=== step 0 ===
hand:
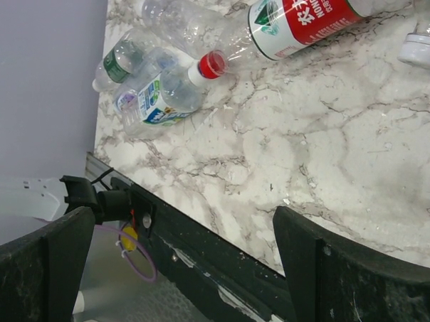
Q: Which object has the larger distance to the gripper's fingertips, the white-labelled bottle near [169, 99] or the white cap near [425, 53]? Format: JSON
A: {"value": "white-labelled bottle"}
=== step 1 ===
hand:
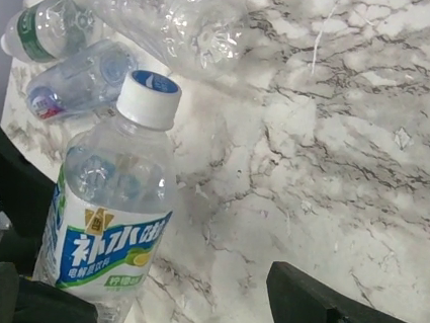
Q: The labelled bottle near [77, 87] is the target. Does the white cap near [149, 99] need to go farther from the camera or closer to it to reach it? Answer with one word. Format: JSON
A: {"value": "farther"}
